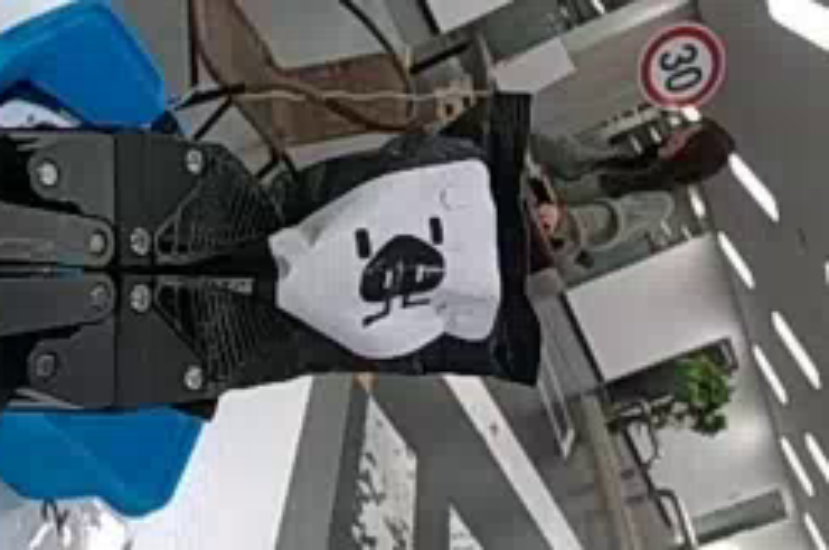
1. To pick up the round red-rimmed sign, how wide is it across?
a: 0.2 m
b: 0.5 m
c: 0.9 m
b: 0.5 m
